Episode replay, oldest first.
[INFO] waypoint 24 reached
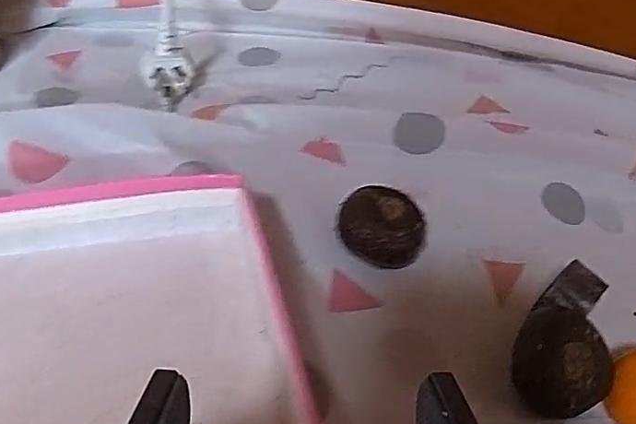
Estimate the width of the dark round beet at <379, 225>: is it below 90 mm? Yes.
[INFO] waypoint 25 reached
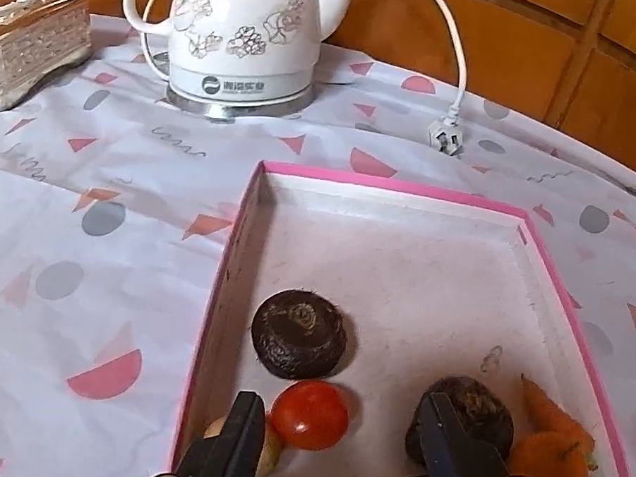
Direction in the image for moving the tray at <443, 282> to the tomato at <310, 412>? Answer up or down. Down.
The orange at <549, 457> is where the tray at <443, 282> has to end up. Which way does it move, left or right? Right.
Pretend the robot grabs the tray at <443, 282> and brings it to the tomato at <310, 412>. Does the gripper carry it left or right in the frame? Left.
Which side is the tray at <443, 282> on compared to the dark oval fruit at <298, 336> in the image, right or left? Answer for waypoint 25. Right.
